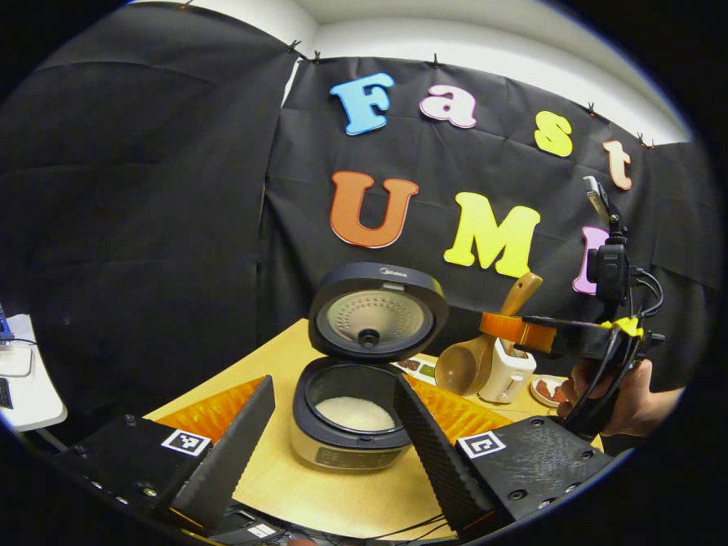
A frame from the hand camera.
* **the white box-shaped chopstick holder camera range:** 54 cm
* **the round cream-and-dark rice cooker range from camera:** 42 cm
